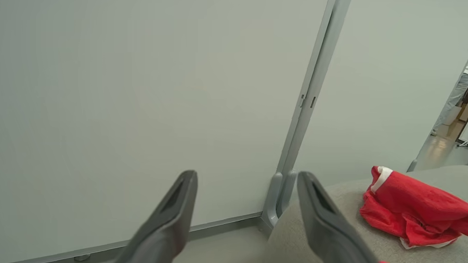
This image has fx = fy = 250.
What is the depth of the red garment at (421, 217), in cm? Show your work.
Physical span ≈ 10.7 cm
Edges: (409, 247), (434, 187)
Span in pixels = √((434 − 409)² + (247 − 187)²) = 65 px
Distance from the camera = focal length × physical span ÷ span in pixels = 250 × 10.7 ÷ 65 = 41.2 cm
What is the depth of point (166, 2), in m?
0.446
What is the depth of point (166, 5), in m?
0.448
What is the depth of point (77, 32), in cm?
40.1
